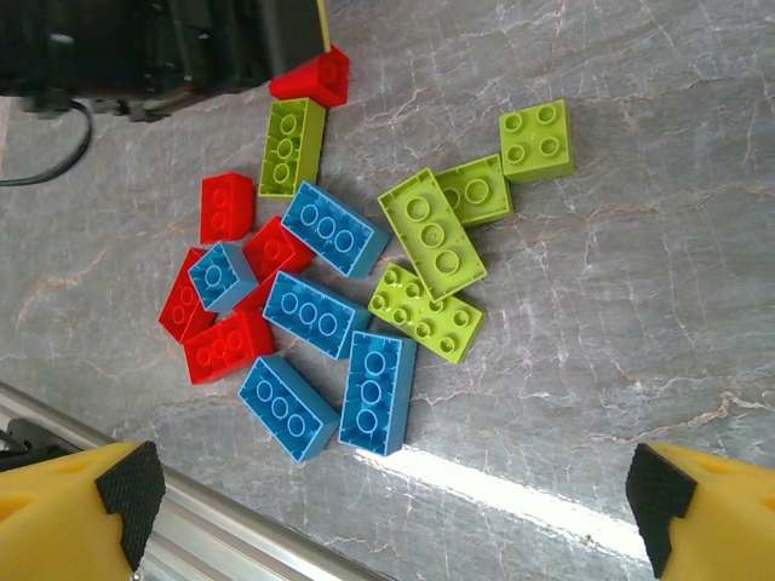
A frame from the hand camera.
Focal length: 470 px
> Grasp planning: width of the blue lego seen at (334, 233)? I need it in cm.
around 3.5 centimetres
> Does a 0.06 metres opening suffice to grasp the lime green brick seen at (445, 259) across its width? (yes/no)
yes
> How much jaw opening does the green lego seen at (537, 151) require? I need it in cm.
around 3.1 centimetres
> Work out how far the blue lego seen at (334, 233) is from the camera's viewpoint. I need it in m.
around 0.280 metres
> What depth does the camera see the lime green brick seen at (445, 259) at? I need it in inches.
around 9.8 inches
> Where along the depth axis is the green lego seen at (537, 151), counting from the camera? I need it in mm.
around 228 millimetres
